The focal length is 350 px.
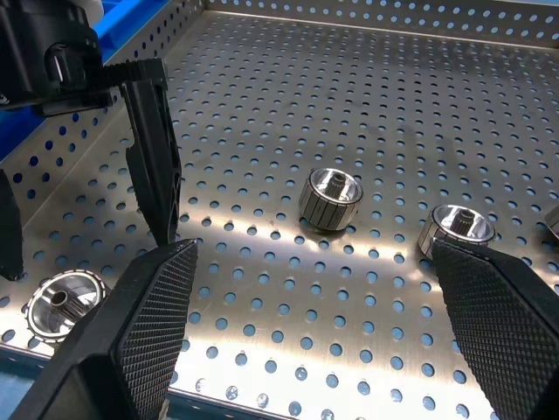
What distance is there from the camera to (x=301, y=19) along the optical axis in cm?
43.2

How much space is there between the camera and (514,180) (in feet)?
0.885

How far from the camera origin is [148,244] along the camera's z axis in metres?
0.220

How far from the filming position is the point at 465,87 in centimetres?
35.4

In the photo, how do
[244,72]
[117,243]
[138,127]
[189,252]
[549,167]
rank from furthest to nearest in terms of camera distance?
[244,72]
[549,167]
[117,243]
[138,127]
[189,252]

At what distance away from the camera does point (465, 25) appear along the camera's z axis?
0.411 metres

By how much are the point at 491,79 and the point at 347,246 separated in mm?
285

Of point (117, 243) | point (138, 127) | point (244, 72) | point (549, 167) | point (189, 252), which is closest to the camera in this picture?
point (189, 252)

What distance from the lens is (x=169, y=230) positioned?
0.179 meters

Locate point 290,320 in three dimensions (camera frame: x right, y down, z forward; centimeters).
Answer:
(1.0, 6.3, 19.3)

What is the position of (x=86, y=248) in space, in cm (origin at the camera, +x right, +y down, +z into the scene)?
(-11.7, 2.6, 21.6)

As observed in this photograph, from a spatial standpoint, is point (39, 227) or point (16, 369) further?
point (39, 227)

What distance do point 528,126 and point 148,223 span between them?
342 mm

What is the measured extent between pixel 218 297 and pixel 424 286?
12.6 cm

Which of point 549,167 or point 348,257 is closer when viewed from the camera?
point 348,257

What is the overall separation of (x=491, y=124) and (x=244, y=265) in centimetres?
26.9

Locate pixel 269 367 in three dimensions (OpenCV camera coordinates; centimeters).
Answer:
(-0.2, 8.2, 17.7)

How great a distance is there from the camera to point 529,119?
32.1 cm

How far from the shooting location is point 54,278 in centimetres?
17.3

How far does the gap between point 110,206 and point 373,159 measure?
202 millimetres

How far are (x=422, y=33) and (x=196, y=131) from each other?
31.6 cm

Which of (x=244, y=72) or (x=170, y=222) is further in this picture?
(x=244, y=72)

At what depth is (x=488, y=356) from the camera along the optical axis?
0.076 metres
